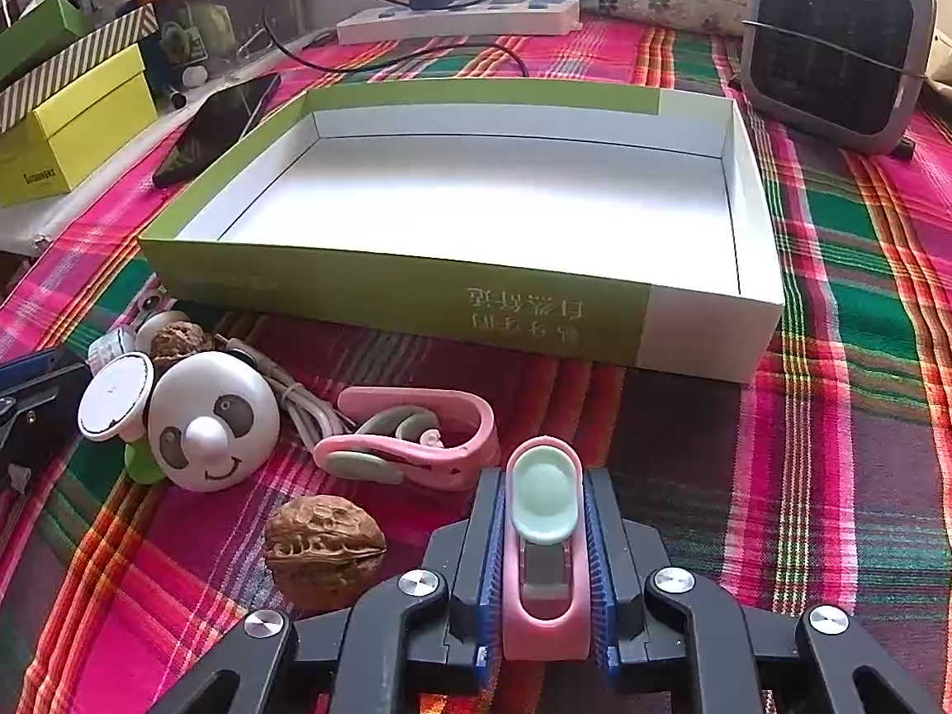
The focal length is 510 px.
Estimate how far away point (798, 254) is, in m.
0.192
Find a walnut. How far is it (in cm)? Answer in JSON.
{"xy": [324, 546], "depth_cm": 10.1}
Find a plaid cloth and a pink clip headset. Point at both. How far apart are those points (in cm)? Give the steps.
Plaid cloth: pixel (938, 457), depth ≈ 12.8 cm
Pink clip headset: pixel (397, 445), depth ≈ 12.5 cm
Gap across the image ≈ 17.0 cm
Depth gap = 12.8 − 12.5 = 0.3 cm
Total distance = √(gap across the image² + depth gap²) = √(17.0² + 0.3²) = 17.0 cm
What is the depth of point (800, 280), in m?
0.182
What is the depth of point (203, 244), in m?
0.156
